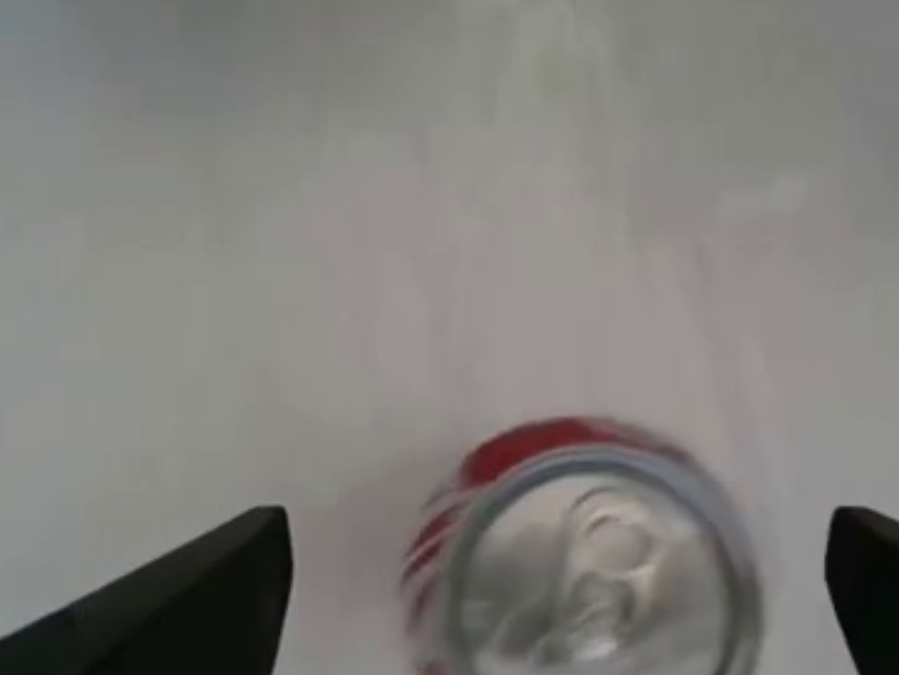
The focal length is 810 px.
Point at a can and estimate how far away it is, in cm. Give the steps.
Position in the image: (582, 594)
Opposite edges: (403, 596), (758, 596)
Size in pixels = 758 − 403 = 355 px
Physical size ≈ 11.0 cm
Distance from the camera = focal length × physical size ÷ size in pixels = 810 × 11.0 ÷ 355 = 25.1 cm
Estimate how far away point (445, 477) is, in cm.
24.8
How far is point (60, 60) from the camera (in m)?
0.254
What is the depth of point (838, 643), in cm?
24.9
